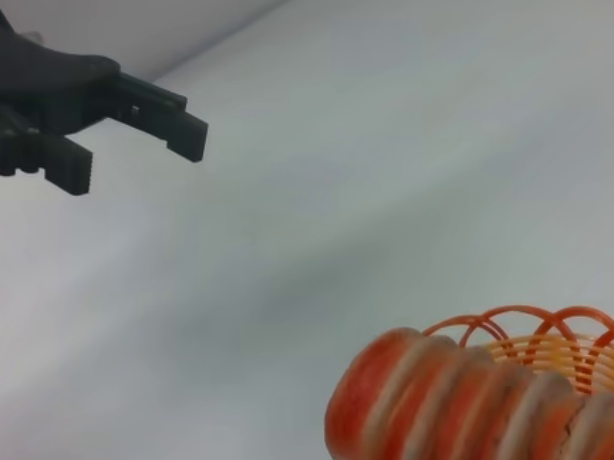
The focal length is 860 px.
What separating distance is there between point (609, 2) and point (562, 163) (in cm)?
18.6

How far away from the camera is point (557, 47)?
58.4cm

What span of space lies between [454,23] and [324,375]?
1.195ft

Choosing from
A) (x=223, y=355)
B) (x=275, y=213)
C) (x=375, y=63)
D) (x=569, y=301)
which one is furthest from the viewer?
(x=375, y=63)

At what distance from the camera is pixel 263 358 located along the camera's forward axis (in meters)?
0.455

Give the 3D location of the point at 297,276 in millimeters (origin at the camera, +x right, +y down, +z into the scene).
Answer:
(-5, 27, 501)

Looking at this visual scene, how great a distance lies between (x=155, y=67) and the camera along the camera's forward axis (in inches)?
33.45

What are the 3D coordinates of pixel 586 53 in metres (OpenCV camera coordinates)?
(0.181, -0.115, 0.562)

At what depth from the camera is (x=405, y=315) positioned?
433 mm

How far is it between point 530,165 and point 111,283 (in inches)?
11.20

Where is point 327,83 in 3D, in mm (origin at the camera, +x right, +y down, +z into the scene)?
(17, -117, 691)

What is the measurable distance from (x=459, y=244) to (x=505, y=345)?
11.7cm

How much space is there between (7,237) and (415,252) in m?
0.381

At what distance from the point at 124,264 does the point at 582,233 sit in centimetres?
31.2

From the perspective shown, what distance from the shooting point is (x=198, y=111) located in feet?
2.474

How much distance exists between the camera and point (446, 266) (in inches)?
17.75

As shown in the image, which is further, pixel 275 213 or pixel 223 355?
pixel 275 213

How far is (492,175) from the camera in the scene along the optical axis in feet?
1.638

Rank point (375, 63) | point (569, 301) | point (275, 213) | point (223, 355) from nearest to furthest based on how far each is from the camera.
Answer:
point (569, 301) < point (223, 355) < point (275, 213) < point (375, 63)

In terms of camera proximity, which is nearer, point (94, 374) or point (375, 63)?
point (94, 374)

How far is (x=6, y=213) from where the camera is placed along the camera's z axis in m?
0.749

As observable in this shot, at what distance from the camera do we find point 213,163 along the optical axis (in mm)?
662

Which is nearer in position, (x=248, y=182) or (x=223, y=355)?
(x=223, y=355)
